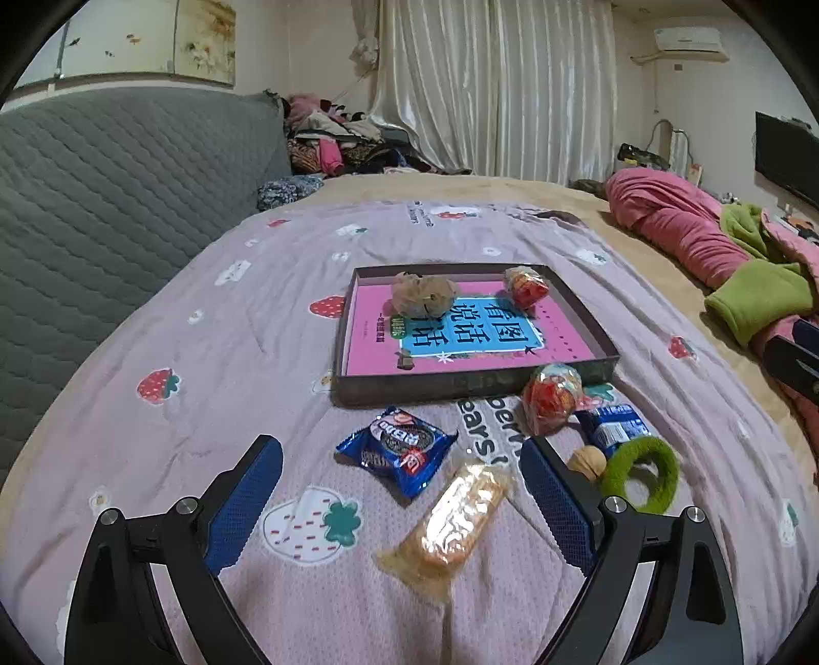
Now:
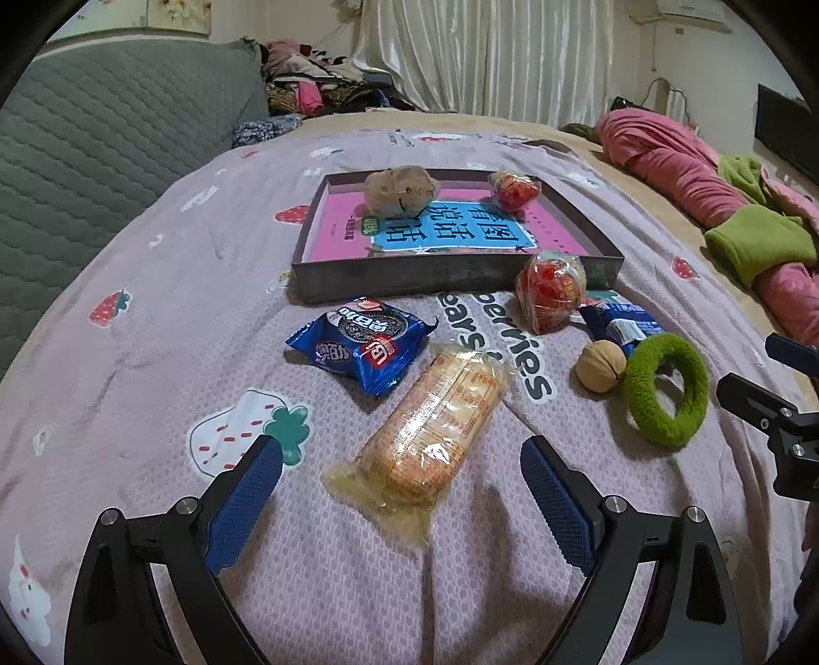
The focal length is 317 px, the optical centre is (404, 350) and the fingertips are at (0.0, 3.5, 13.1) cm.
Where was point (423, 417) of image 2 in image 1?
[447, 516]
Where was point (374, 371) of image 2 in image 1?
[410, 477]
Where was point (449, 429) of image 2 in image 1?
[465, 524]
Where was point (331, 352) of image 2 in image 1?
[374, 460]
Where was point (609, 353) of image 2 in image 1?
[592, 459]
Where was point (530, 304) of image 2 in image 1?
[532, 414]
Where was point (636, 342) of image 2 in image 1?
[618, 445]
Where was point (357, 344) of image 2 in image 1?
[396, 456]
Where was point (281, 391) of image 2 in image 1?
[335, 488]
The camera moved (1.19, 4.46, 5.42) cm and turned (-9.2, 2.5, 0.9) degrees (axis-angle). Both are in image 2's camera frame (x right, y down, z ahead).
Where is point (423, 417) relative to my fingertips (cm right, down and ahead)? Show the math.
In image 1: (447, 516)
Lens distortion: too large to triangulate
Depth by eye ~ 13.8 cm
Right of the camera = (x - centre x) * depth / focal length = (423 - 404) * 13.8 / 317 = 0.8 cm
Down from the camera = (y - centre y) * depth / focal length = (417 - 350) * 13.8 / 317 = 2.9 cm
Offset = (right, down, depth) - fingertips = (0.8, 2.9, 13.8) - (0.0, 3.5, 13.1) = (0.8, -0.6, 0.7) cm
If I closed now, would that point be between the fingertips? maybe
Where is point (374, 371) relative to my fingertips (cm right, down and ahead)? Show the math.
In image 1: (410, 477)
Lens distortion: too large to triangulate
Depth by eye ~ 17.3 cm
Right of the camera = (x - centre x) * depth / focal length = (374 - 404) * 17.3 / 317 = -1.6 cm
Down from the camera = (y - centre y) * depth / focal length = (371 - 350) * 17.3 / 317 = 1.1 cm
Offset = (right, down, depth) - fingertips = (-1.6, 1.1, 17.3) - (0.0, 3.5, 13.1) = (-1.6, -2.4, 4.2) cm
If I closed now, would that point be between the fingertips? no
